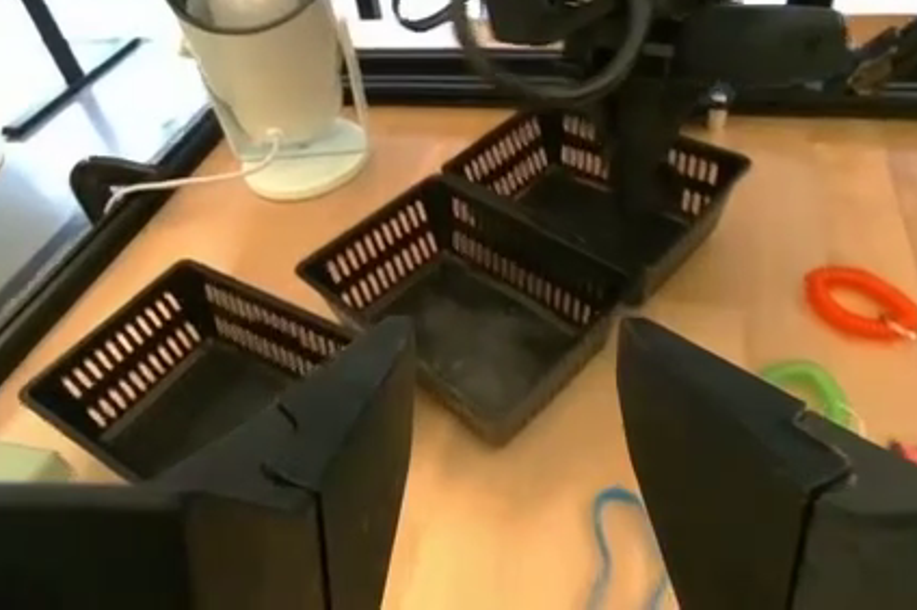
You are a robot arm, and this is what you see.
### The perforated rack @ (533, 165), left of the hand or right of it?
right

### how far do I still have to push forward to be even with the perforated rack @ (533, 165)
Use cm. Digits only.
39.0

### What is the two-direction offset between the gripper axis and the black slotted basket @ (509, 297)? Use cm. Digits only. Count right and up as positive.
[2.5, -12.9]

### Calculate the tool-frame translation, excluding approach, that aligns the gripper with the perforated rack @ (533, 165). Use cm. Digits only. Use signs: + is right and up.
[4.8, -7.4]

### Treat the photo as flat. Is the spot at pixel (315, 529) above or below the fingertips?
below

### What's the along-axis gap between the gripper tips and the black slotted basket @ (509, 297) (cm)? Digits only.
28.8

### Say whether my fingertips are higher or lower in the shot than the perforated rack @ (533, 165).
lower

